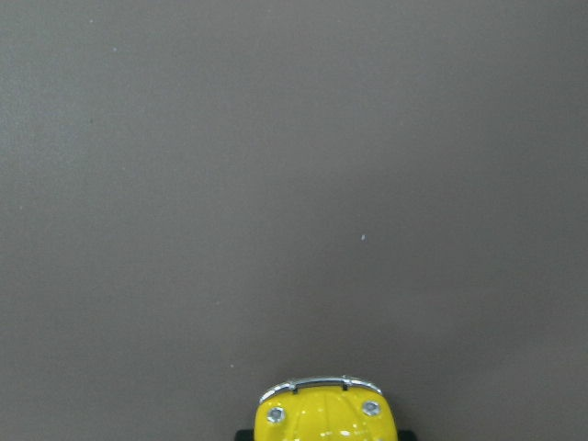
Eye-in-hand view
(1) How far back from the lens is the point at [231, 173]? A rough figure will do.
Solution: 0.18 metres
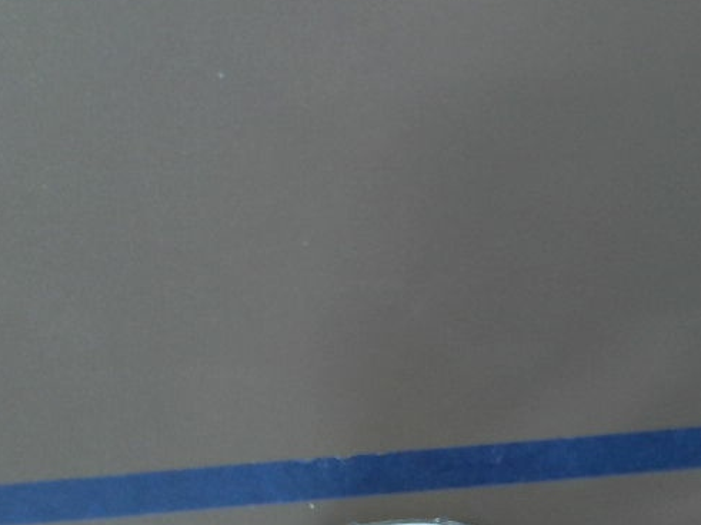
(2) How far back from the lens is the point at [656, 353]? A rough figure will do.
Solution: 0.16 metres
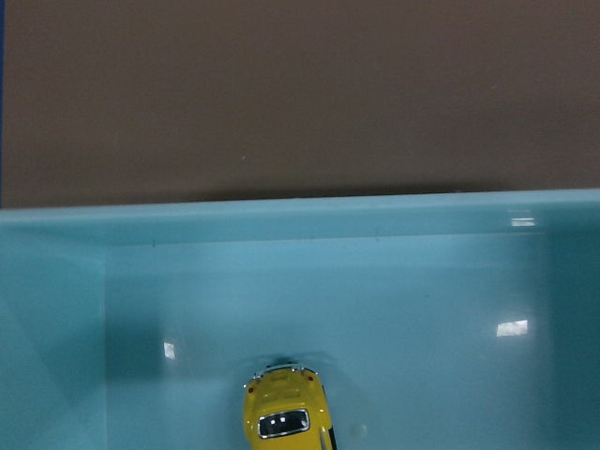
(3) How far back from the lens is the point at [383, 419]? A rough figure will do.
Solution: 0.25 metres
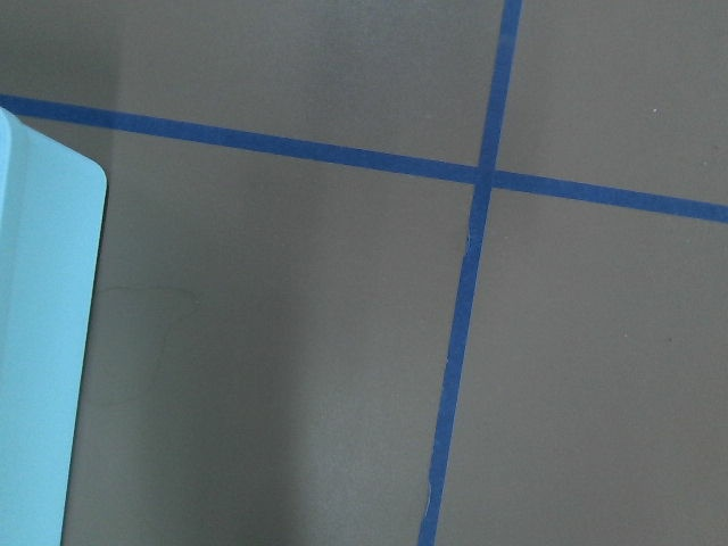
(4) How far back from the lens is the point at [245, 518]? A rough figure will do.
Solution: 0.32 metres
